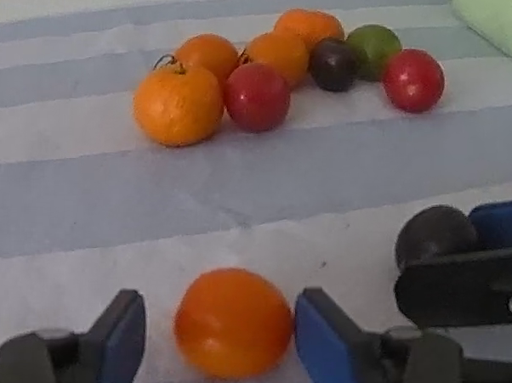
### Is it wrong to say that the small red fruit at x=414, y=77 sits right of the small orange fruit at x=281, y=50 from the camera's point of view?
no

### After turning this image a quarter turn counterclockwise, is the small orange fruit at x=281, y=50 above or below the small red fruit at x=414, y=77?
below

